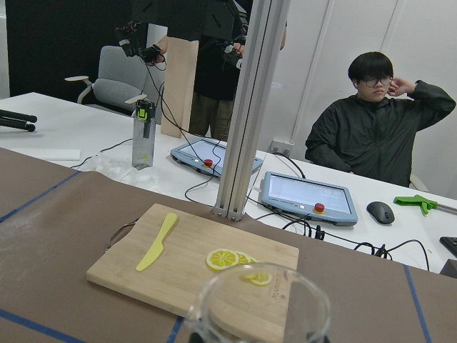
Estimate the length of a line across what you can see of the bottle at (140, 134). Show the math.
True span ≈ 6.7 cm
Endpoints: (133, 134), (154, 135)
Apparent span = √((154 - 133)² + (135 - 134)²) = 21 px
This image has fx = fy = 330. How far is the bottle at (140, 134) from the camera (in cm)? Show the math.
Distance = focal length × true span / apparent span = 330 × 6.7 / 21 = 105.3 cm
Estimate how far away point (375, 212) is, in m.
1.082
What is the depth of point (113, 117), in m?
1.505
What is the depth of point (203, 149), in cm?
128.8
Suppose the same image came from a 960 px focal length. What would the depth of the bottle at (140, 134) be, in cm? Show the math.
Distance = focal length × true span / apparent span = 960 × 6.7 / 21 = 306.3 cm
